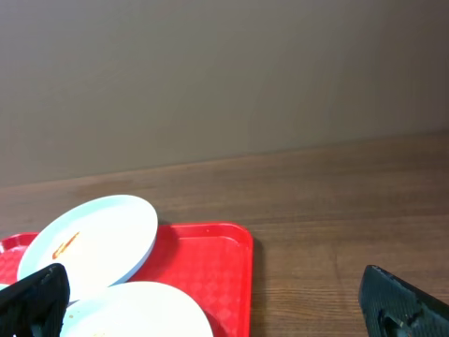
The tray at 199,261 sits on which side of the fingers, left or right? left
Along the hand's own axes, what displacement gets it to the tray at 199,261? left: 1.9 centimetres / down: 18.3 centimetres / forward: 21.2 centimetres
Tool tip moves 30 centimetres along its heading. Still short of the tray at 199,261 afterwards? no
